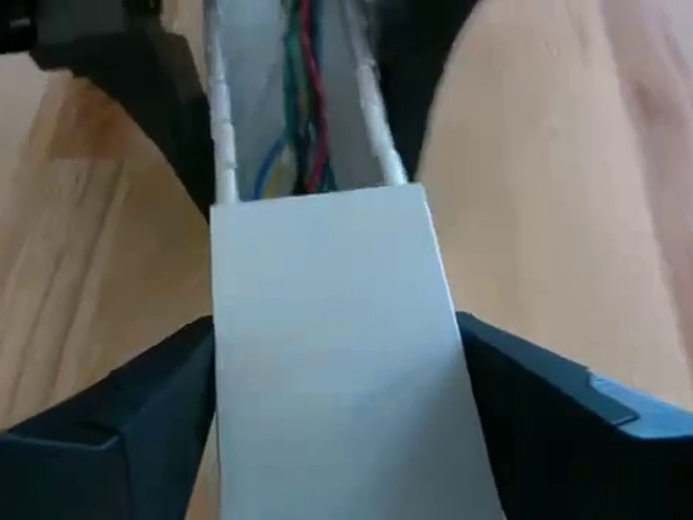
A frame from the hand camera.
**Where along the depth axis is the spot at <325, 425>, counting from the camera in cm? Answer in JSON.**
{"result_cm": 8.4}

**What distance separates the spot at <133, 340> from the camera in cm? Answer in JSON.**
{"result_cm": 13.9}

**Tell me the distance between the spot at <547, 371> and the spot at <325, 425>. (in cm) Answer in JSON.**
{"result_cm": 3.9}

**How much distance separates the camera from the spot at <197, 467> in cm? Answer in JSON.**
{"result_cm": 8.6}

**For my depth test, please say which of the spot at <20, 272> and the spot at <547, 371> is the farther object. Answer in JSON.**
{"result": "spot at <20, 272>"}

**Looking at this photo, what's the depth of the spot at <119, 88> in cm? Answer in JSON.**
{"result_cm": 10.8}

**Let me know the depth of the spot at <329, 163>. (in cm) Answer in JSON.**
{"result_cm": 13.4}

